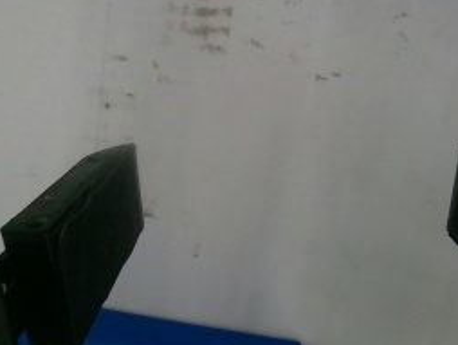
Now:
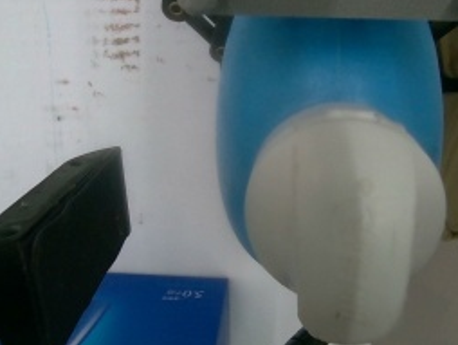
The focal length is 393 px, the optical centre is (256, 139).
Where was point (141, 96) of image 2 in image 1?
[222, 89]
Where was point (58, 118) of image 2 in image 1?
[106, 105]
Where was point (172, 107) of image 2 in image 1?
[261, 108]
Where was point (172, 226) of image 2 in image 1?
[236, 265]
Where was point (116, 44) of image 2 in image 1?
[199, 15]
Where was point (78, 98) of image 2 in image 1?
[137, 81]
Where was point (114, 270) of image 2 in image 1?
[150, 312]
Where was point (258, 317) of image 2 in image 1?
out of view
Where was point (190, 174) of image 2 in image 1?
[271, 200]
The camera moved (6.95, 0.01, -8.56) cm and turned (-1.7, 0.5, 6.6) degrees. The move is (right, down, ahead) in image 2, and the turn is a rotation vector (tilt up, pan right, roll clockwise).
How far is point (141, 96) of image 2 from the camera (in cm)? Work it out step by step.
Match in image 1: (222, 89)
Lens distortion: small
With the camera's turn undone = (222, 89) rotated by (1.7, -0.5, -6.6) degrees = (212, 82)
Shift in x = 212 − 141 = 71 px
Pixels from centre = 212 − 256 = -44 px
Depth = (focal length × move right − pixels from centre × move ahead) ÷ shift = (393 × 6.95 − (-44) × (-8.56)) ÷ 71 = (2731.35 − 376.64) ÷ 71 = 2354.71 ÷ 71 = 33.2 cm
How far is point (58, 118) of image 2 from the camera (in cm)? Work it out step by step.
Match in image 1: (106, 105)
Lens distortion: small
With the camera's turn undone = (106, 105) rotated by (1.7, -0.5, -6.6) degrees = (98, 111)
Shift in x = 98 − 58 = 40 px
Pixels from centre = 98 − 256 = -158 px
Depth = (focal length × move right − pixels from centre × move ahead) ÷ shift = (393 × 6.95 − (-158) × (-8.56)) ÷ 40 = (2731.35 − 1352.48) ÷ 40 = 1378.87 ÷ 40 = 34.5 cm
